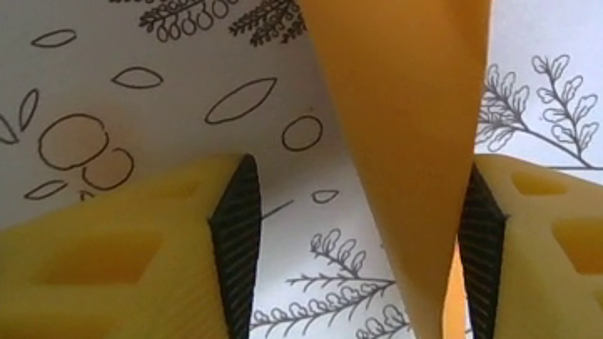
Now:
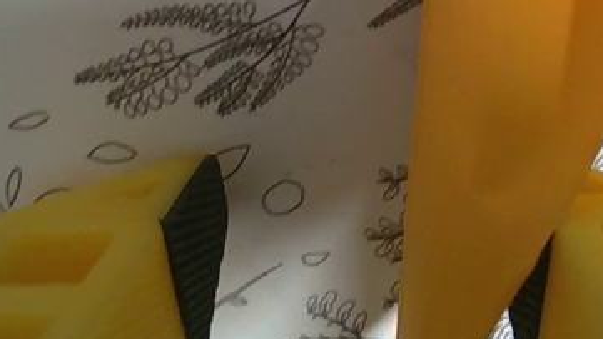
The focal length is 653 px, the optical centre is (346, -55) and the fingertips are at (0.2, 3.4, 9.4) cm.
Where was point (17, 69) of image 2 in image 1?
out of view
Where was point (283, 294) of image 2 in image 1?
[291, 231]
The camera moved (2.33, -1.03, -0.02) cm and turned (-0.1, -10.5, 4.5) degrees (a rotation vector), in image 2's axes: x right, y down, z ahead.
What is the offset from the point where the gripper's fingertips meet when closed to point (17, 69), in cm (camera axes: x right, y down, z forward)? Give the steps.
Same point in image 1: out of view, so can't triangulate
Depth by eye ~ 8.9 cm
Right of the camera = (x - centre x) * depth / focal length = (17 - 346) * 8.9 / 653 = -4.5 cm
Down from the camera = (y - centre y) * depth / focal length = (69 - (-55)) * 8.9 / 653 = 1.7 cm
Offset = (right, down, depth) - fingertips = (-4.5, 1.7, 8.9) - (0.2, 3.4, 9.4) = (-4.7, -1.7, -0.5) cm
Would the fingertips close on that exact spot? no
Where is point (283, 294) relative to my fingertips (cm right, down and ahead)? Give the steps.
Same point in image 1: (291, 231)
Lens distortion: small
Without the rotation = (291, 231) rotated by (0.1, 10.5, -4.5) degrees = (434, 230)
Disparity in x = 434 - 283 = 151 px
Pixels from centre = 434 - 346 = 88 px
Depth = (focal length * move right - pixels from centre * move ahead) / disparity = (653 * 2.33 - 88 * (-0.02)) / 151 = (1521.49 - (-1.76)) / 151 = 1523.25 / 151 = 10.1 cm
Right of the camera = (x - centre x) * depth / focal length = (283 - 346) * 10.1 / 653 = -1.0 cm
Down from the camera = (y - centre y) * depth / focal length = (294 - (-55)) * 10.1 / 653 = 5.4 cm
Offset = (right, down, depth) - fingertips = (-1.0, 5.4, 10.1) - (0.2, 3.4, 9.4) = (-1.2, 2.0, 0.7) cm
Would the fingertips close on that exact spot? no
